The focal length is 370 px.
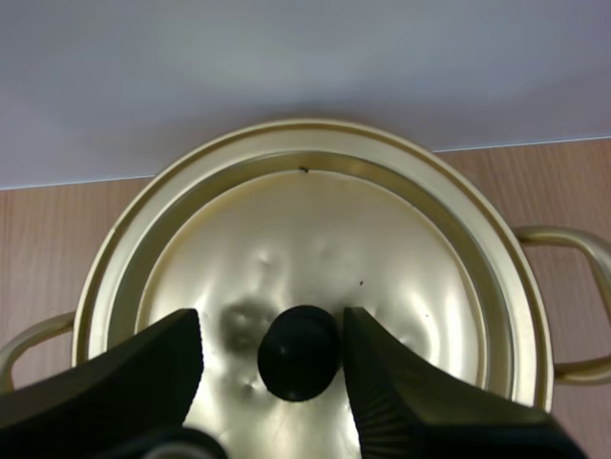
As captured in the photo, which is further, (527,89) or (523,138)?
(523,138)

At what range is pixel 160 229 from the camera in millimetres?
145

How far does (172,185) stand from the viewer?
145 mm

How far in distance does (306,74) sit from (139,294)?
105 millimetres

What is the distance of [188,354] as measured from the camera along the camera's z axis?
0.113 metres

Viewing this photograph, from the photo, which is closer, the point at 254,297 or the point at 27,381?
the point at 254,297

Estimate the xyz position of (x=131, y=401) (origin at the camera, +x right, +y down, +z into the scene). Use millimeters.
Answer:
(-41, 39, 82)

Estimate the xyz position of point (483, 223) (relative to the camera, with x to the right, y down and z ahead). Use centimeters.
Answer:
(6.1, -0.2, 13.3)

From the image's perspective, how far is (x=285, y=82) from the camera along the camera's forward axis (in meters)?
0.133

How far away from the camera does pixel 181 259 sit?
14.6cm

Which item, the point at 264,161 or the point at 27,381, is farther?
the point at 27,381

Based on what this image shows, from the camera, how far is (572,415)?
0.192m

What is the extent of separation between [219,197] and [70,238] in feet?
0.469

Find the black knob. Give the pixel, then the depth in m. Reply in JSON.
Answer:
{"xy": [298, 353], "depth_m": 0.113}

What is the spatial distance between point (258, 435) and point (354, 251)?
0.244ft

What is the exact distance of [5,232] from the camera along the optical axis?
23.5 cm

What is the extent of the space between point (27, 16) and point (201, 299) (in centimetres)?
9.9

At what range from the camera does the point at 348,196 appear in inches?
5.61

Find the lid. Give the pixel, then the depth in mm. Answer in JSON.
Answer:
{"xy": [325, 240], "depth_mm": 140}
